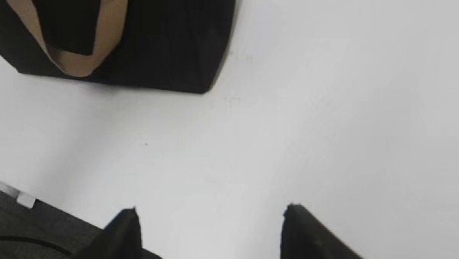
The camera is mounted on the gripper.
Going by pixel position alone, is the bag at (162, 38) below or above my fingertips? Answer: above
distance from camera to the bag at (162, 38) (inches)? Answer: 13.7
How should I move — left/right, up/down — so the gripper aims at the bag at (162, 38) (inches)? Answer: 1.6 to the left / 1.2 up
